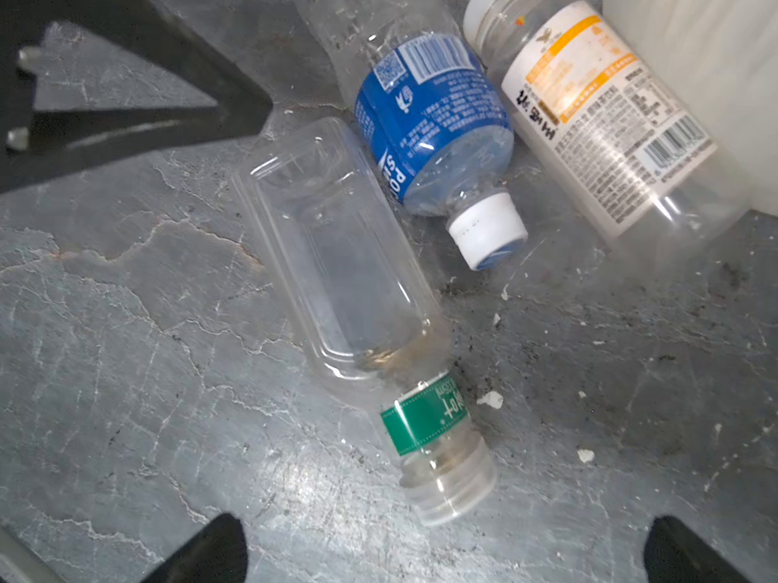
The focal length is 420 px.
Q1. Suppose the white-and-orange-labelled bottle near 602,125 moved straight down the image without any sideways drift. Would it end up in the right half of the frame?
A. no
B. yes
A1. B.

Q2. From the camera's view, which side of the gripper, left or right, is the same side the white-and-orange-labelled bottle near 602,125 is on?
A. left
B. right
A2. B.

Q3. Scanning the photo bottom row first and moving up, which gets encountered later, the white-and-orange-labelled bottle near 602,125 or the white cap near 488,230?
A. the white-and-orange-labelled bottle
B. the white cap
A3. A.

